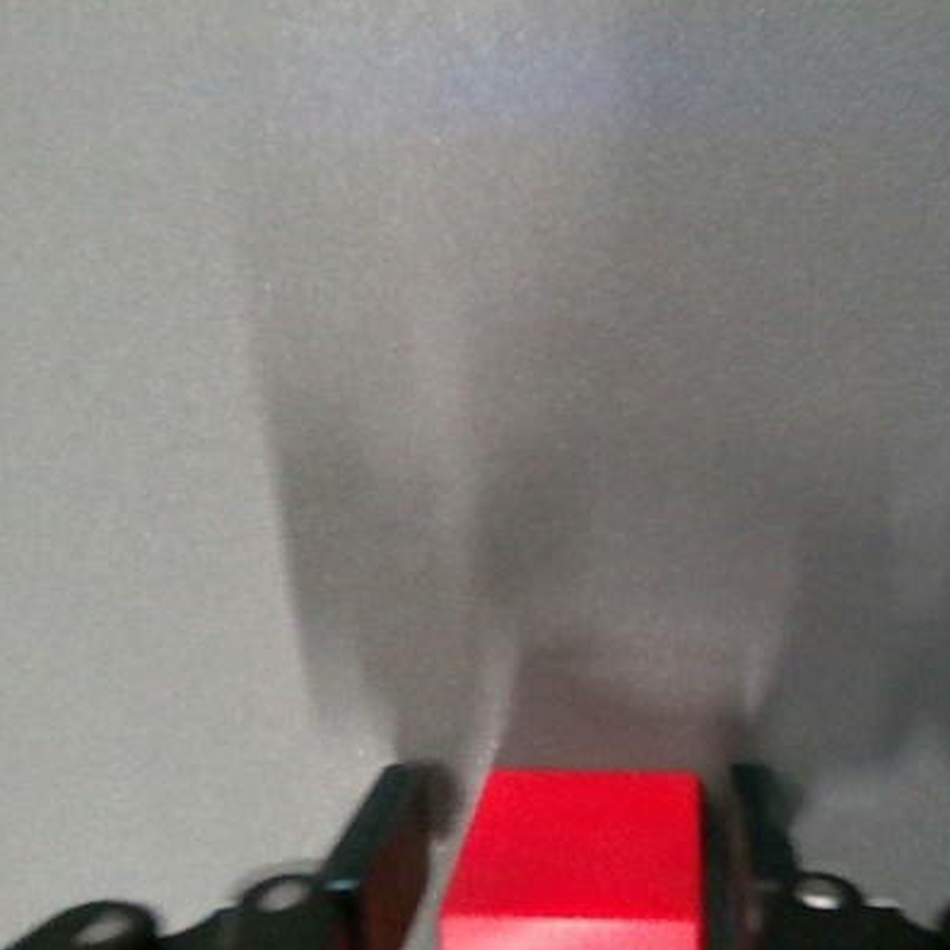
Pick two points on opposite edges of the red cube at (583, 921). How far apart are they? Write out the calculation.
True span ≈ 3.4 cm
Edges: (440, 921), (702, 921)
Span in the image = 702 - 440 = 262 px
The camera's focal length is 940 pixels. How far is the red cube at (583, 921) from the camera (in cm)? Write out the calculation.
Depth = focal length × true span / span in the image = 940 × 3.4 / 262 = 12.2 cm
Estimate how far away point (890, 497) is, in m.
0.136
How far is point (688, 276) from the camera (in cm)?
13.0
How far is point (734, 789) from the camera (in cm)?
14.6
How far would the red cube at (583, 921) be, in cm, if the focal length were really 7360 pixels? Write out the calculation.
Depth = focal length × true span / span in the image = 7360 × 3.4 / 262 = 95.5 cm
